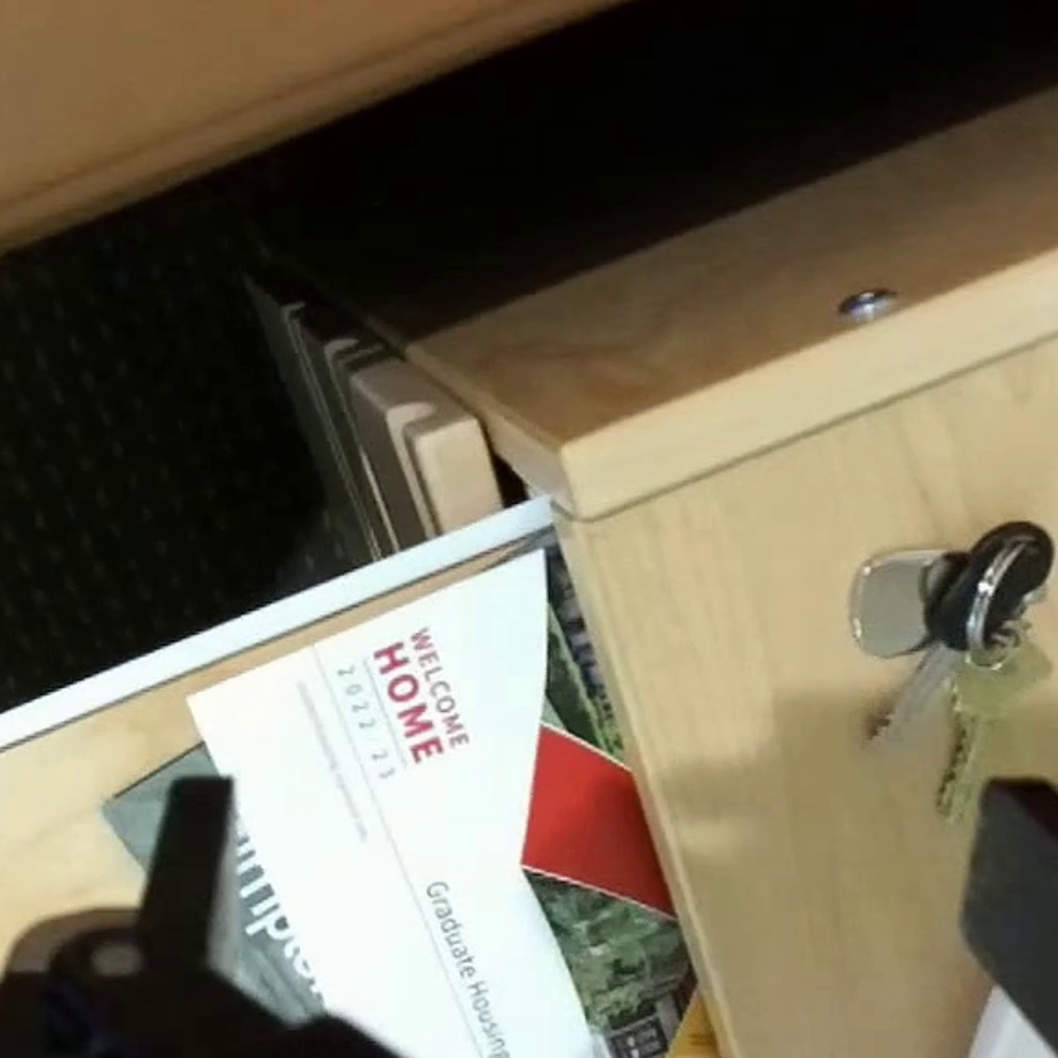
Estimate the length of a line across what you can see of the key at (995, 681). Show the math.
Physical span ≈ 4.2 cm
Opposite edges: (942, 776), (1026, 629)
Apparent span = sqrt((1026 - 942)^2 + (776 - 629)^2) = 169 px
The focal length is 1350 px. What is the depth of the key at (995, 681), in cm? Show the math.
Depth = focal length * physical span / apparent span = 1350 * 4.2 / 169 = 33.6 cm
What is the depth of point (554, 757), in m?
0.360
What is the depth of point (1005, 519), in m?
0.321
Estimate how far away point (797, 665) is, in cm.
32.6
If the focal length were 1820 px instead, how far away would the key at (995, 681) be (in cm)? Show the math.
Depth = focal length * physical span / apparent span = 1820 * 4.2 / 169 = 45.2 cm
